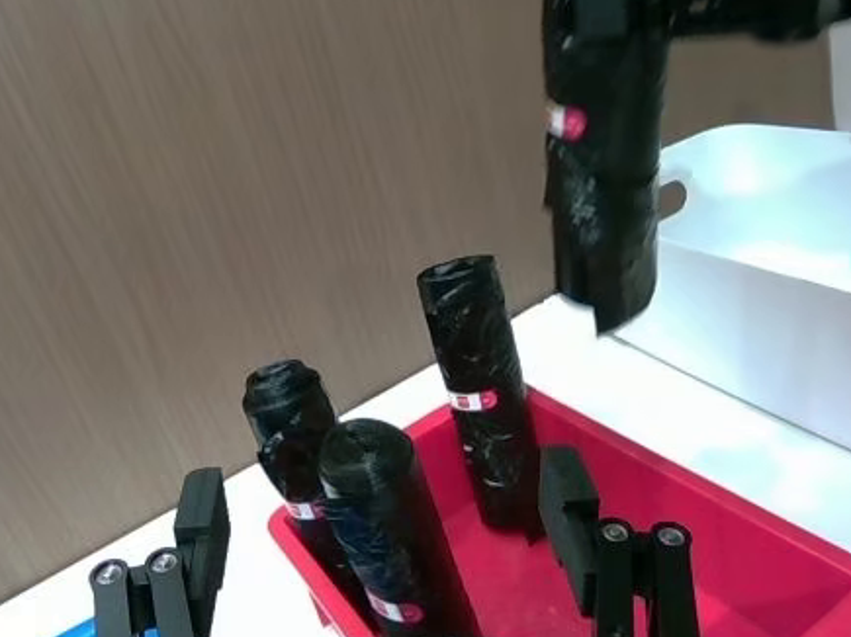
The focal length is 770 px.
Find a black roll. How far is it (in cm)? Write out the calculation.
Location: (380, 509)
Endpoints: (346, 554), (438, 521)
Span in pixels = sqrt((438 - 346)^2 + (554 - 521)^2) = 98 px
Physical span: about 4.0 cm
Depth = focal length * physical span / span in pixels = 770 * 4.0 / 98 = 31.4 cm
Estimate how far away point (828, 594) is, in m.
0.309
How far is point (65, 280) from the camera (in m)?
0.520
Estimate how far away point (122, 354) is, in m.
0.547
